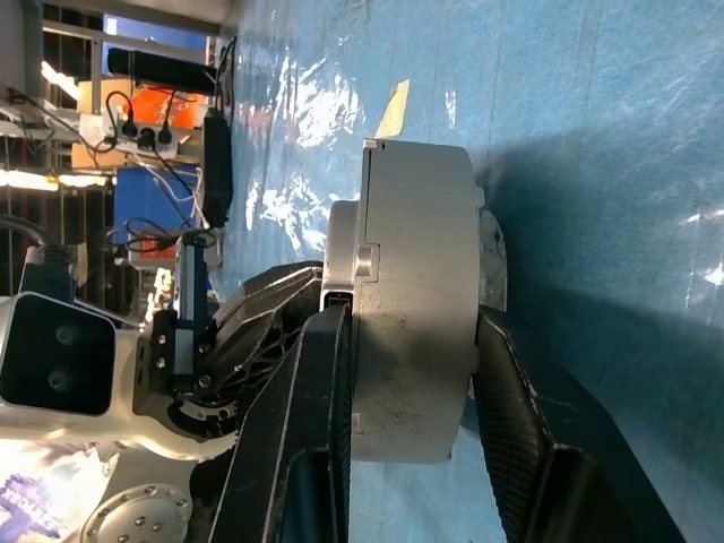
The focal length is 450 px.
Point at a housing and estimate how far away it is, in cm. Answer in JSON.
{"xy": [413, 318], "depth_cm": 8.8}
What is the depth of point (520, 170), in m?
0.128
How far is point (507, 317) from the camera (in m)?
0.084
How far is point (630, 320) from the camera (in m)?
0.095
